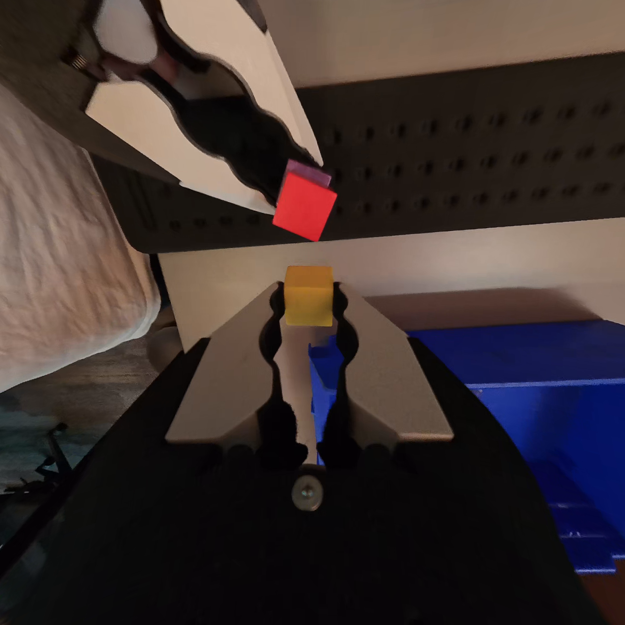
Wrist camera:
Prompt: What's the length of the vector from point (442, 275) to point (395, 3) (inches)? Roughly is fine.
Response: approx. 8 inches

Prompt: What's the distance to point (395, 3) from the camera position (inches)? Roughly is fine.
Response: approx. 7 inches

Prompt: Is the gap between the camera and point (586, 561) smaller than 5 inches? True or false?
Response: false

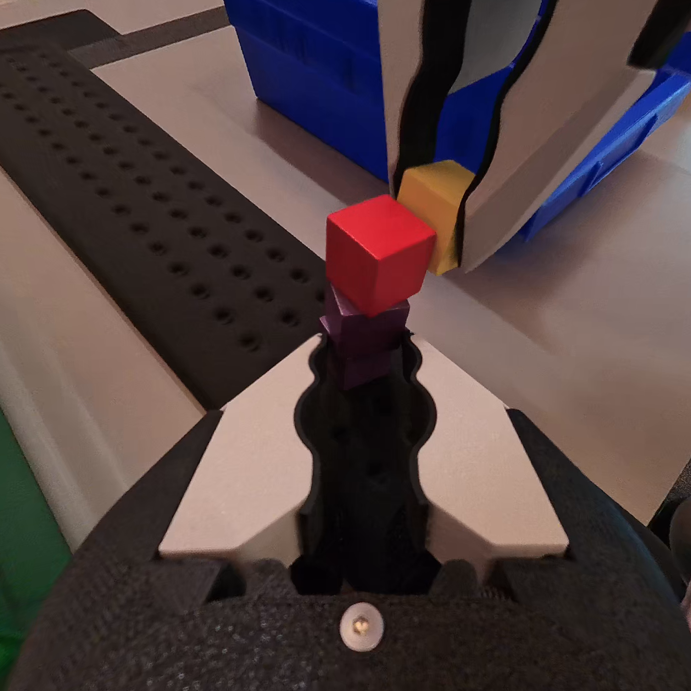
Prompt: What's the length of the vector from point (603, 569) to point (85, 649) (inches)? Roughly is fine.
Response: approx. 3 inches

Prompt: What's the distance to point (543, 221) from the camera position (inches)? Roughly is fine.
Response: approx. 8 inches

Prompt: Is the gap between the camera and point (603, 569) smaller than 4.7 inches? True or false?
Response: true

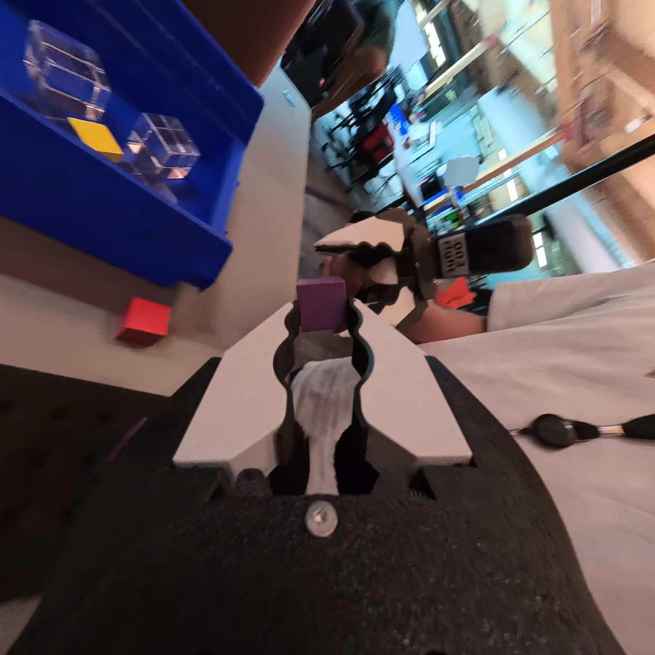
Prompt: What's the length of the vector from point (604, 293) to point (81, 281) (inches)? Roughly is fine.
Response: approx. 21 inches

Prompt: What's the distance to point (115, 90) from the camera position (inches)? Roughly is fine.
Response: approx. 11 inches

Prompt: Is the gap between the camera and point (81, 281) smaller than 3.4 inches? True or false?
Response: false

